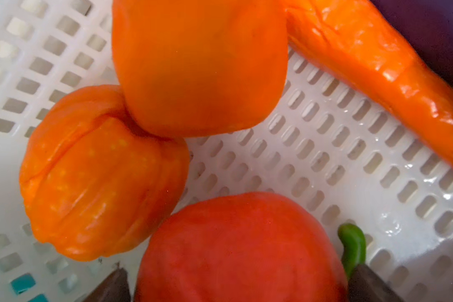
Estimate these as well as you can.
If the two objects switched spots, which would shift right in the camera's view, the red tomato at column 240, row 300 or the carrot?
the red tomato
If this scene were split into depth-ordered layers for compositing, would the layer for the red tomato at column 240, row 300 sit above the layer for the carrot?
yes
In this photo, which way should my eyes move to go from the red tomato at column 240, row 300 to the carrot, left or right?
right
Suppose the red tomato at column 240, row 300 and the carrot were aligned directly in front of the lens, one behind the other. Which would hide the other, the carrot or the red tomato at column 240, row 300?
the red tomato
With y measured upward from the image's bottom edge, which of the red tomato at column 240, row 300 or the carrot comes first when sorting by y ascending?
the red tomato
